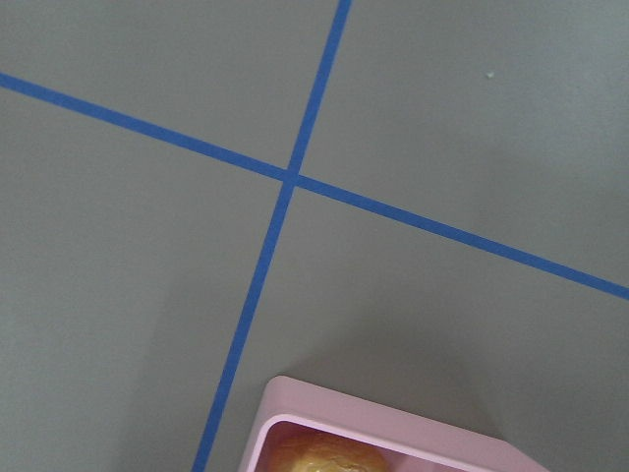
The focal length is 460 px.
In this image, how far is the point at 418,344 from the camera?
391 mm

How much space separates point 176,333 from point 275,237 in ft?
0.361

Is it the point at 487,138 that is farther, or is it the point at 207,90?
the point at 487,138

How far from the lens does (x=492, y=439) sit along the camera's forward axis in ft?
1.297

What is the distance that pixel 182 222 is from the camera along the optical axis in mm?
362

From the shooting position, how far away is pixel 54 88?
346 mm

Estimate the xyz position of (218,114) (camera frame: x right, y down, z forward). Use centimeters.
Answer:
(-7.6, -9.8, 36.2)

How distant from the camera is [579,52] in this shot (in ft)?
1.311

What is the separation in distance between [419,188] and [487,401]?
19.7cm

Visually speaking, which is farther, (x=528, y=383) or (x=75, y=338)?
(x=528, y=383)

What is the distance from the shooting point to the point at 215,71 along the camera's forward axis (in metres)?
0.360

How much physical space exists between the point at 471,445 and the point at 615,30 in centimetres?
37.7

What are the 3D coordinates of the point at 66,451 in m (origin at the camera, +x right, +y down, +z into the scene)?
(-0.195, 0.167, 0.357)

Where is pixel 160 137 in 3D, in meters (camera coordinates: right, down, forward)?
(-0.120, -0.079, 0.357)

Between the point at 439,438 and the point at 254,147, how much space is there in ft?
0.874

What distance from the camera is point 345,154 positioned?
37.6 centimetres

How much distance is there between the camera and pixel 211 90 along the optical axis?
0.360 m

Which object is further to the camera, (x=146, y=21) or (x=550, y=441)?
(x=550, y=441)

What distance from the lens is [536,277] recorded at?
1.319 feet

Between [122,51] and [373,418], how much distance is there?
0.337m

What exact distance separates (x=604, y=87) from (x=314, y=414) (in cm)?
37.4
